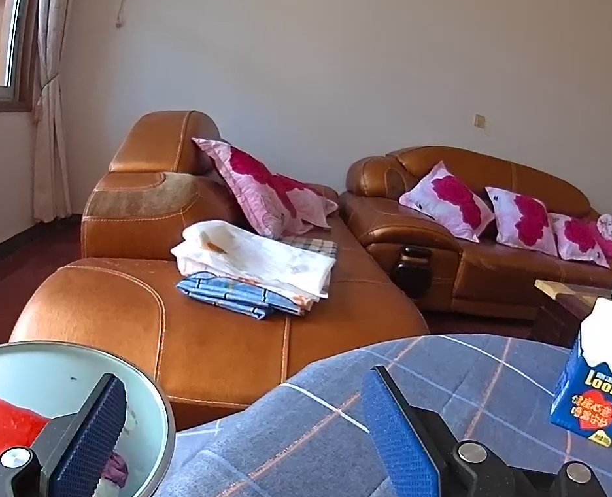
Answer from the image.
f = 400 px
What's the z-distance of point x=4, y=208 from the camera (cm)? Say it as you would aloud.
one hundred eighty-three centimetres

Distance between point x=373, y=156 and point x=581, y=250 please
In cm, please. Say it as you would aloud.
one hundred fifty-one centimetres

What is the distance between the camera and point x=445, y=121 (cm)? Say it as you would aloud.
two hundred sixty-four centimetres

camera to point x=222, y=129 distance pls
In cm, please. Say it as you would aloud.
two hundred forty-nine centimetres

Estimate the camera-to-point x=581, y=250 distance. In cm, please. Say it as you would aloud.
two hundred fifteen centimetres

